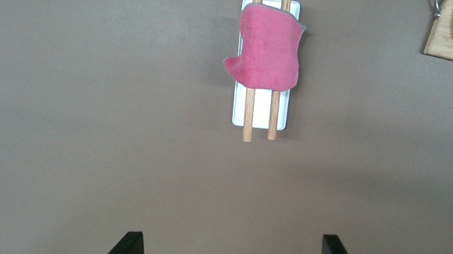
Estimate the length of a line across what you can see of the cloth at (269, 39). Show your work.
True size ≈ 12.1 cm
Edge pixels: (255, 88), (278, 9)
Apparent size = √((278 - 255)² + (88 - 9)²) = 82 px
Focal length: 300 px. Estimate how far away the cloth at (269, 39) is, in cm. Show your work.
Distance = focal length × true size / apparent size = 300 × 12.1 / 82 = 44.3 cm
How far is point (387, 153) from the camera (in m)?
0.601
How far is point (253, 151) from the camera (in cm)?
62.0
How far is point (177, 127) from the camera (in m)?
0.620
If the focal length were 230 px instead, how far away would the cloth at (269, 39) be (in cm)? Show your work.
Distance = focal length × true size / apparent size = 230 × 12.1 / 82 = 33.9 cm
